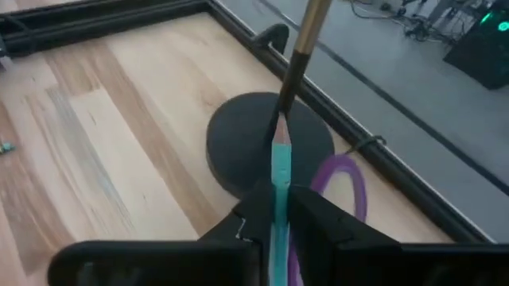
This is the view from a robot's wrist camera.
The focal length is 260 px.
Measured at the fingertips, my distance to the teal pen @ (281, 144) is 0.019 m.
